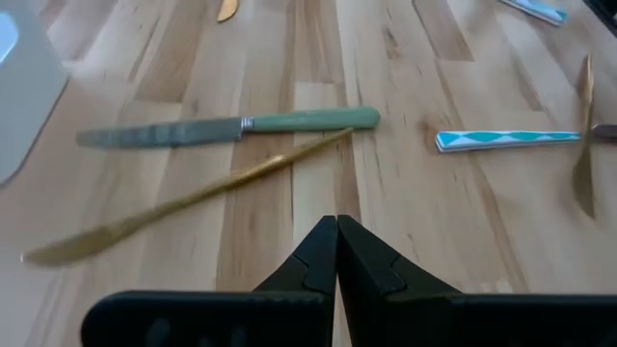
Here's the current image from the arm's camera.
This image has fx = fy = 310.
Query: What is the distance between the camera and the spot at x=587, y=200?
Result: approximately 21.8 cm
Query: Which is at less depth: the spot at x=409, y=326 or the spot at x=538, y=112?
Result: the spot at x=409, y=326
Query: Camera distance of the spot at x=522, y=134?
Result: approximately 23.6 cm
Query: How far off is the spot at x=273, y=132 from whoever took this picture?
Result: approximately 23.0 cm
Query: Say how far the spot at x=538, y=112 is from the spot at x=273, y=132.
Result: approximately 22.5 cm
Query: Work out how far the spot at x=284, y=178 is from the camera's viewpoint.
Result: approximately 20.9 cm
